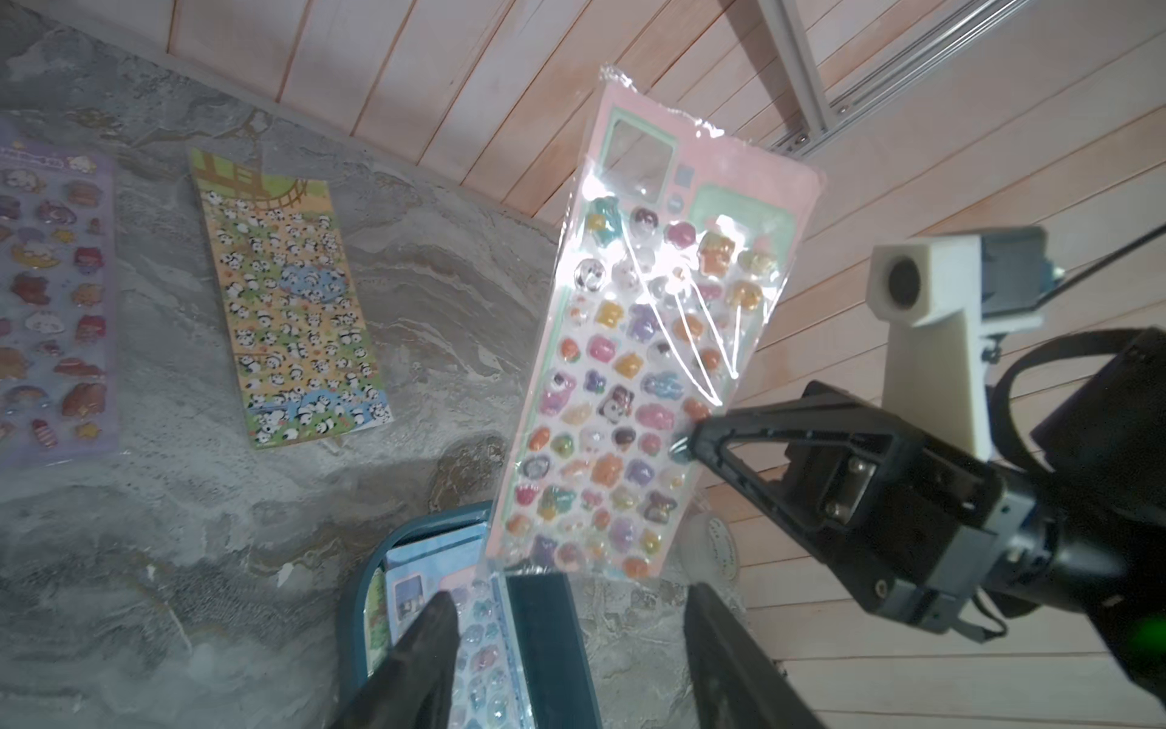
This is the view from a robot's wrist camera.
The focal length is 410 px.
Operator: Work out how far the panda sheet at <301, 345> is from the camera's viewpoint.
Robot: 31.3 cm
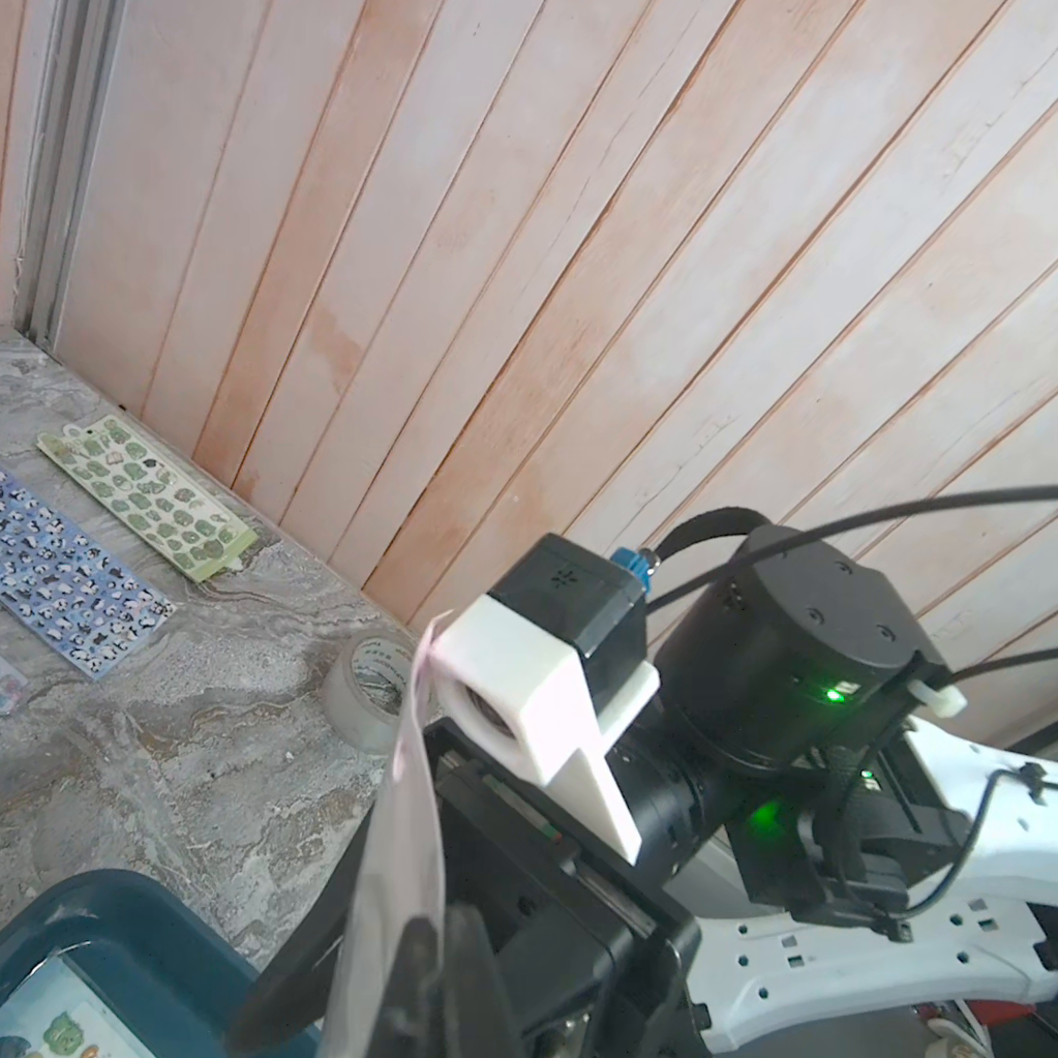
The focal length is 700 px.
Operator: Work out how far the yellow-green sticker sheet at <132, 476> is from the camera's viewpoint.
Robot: 65.8 cm
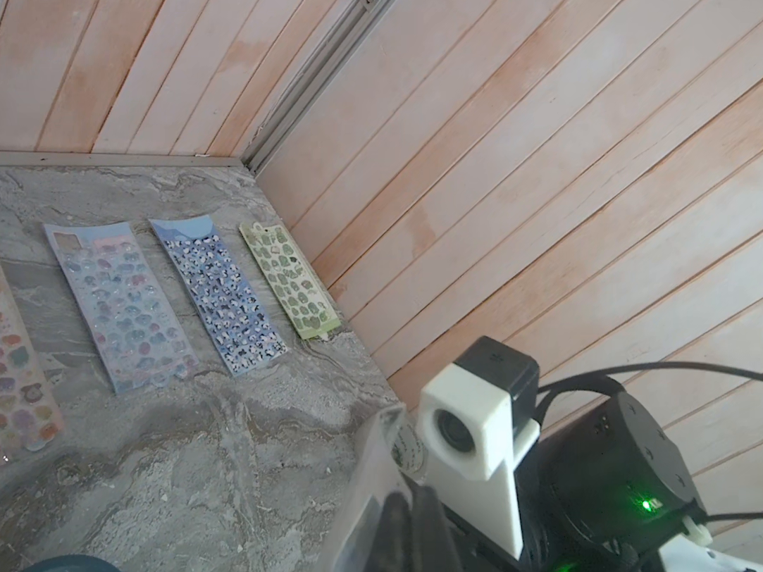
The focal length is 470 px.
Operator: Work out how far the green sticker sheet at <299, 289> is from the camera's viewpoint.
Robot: 72.6 cm
